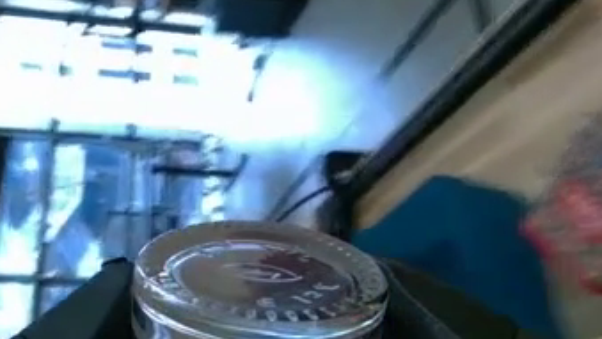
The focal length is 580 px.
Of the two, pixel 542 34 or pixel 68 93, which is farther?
pixel 68 93

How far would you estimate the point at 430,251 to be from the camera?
0.525m

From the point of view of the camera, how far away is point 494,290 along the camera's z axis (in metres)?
0.395

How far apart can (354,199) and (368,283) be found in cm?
61.7

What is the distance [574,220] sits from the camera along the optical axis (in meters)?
0.347

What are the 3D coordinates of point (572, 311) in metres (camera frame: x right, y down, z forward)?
(0.173, 0.092, 0.402)

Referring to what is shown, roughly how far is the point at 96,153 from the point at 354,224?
4361 mm

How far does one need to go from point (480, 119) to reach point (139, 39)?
15.442ft

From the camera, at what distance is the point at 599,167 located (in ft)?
1.102

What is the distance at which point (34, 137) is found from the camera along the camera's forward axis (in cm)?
455.5

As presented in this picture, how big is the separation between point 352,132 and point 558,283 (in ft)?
8.022

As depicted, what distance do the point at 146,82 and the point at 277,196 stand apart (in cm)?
179.5

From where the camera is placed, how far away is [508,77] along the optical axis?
482mm

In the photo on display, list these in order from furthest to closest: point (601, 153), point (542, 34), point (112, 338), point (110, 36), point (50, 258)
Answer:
point (110, 36)
point (50, 258)
point (542, 34)
point (601, 153)
point (112, 338)

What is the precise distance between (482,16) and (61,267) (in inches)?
147.28

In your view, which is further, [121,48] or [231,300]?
[121,48]

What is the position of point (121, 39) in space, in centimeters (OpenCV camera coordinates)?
(-153.0, -110.5, 479.2)

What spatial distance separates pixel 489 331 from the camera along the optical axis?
0.255 ft

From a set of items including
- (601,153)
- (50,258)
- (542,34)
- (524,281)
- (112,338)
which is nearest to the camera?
(112,338)

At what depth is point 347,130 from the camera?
9.574 ft

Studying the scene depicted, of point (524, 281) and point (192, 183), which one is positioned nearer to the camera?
point (524, 281)

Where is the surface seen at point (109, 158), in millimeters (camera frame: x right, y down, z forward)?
(-1621, -92, 4713)

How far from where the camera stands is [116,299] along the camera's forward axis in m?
0.082
